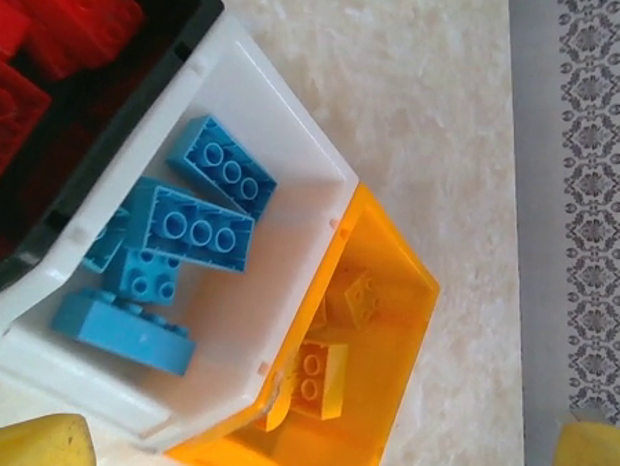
If the blue brick at 171,222 and the white container at 239,317 were each laid flat in a case, which would need the shorter case, the white container at 239,317 or the blue brick at 171,222?

the blue brick

If objects in the photo were listed from top to bottom, which of the blue brick at 171,222 or the light blue lego at 91,317 would come later?

the light blue lego

Is it a mistake to try to cover the white container at 239,317 with a cloth cut exactly to the outline of the blue brick at 171,222?

yes

